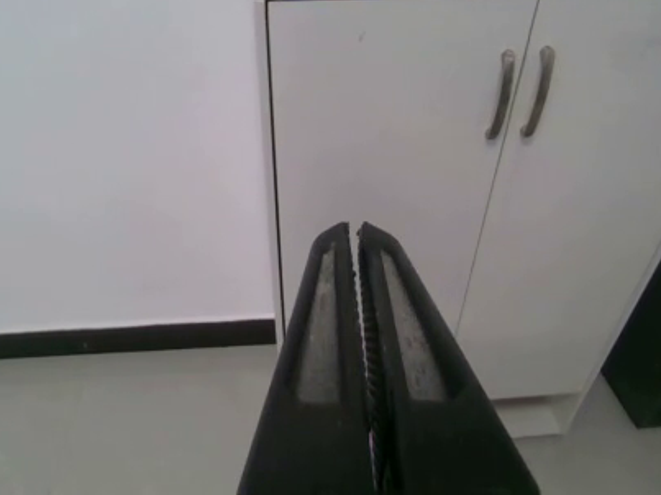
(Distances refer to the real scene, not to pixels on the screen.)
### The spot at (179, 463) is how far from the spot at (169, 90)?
It's about 0.582 m.

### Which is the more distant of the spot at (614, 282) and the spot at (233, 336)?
Farther: the spot at (233, 336)

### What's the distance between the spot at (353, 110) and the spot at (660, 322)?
~0.654 m

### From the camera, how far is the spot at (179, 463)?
The camera is 0.860 m from the spot at (179, 463).

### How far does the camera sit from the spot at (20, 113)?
Estimated at 0.718 m.

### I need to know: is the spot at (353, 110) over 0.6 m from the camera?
no

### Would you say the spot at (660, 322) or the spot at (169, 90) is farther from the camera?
The spot at (660, 322) lies farther out.

